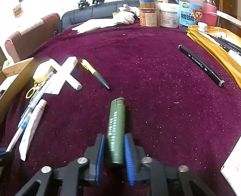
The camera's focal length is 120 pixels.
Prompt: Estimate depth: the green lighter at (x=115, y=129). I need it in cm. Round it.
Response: 12 cm.

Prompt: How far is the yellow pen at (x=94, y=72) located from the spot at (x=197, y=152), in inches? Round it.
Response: approx 8 in

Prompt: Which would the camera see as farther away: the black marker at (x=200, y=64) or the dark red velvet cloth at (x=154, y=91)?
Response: The black marker, it's more distant.

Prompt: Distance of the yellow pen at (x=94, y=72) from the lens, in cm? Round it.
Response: About 21 cm from the camera.

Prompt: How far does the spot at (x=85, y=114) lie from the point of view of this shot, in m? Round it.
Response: I'd say 0.16 m.

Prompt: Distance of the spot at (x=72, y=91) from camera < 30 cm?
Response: Yes

